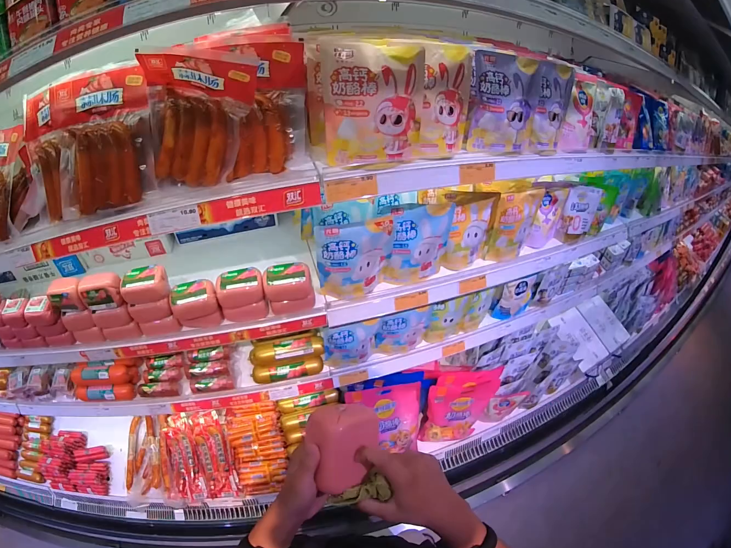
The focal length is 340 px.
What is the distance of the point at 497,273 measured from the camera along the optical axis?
2.958 feet

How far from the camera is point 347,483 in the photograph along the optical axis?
1.050 feet

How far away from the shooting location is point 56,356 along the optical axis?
0.599 meters

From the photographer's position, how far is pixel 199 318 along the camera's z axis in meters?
0.658

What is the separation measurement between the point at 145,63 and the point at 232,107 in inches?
6.31

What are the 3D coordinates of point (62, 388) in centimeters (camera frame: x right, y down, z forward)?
(-97.8, 41.7, 73.6)

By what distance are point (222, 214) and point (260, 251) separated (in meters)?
0.401

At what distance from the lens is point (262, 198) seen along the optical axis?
1.694 ft

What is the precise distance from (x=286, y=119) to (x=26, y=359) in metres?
0.950

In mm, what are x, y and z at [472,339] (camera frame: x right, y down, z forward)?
(386, 235, 1155)

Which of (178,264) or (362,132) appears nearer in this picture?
(362,132)

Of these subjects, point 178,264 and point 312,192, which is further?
point 178,264

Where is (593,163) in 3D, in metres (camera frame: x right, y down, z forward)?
(0.630, -0.275, 0.725)

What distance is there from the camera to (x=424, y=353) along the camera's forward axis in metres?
1.101

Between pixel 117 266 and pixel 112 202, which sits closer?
pixel 112 202

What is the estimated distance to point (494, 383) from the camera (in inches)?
40.92

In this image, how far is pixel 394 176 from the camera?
1.885 feet

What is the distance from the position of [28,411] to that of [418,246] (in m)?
1.500

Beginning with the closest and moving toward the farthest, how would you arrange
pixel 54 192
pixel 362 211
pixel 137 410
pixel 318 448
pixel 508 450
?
pixel 318 448
pixel 54 192
pixel 362 211
pixel 137 410
pixel 508 450

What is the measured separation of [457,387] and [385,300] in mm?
452

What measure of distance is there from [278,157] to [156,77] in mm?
247

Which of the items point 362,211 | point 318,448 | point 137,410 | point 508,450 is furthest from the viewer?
point 508,450

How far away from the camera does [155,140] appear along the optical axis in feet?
1.434
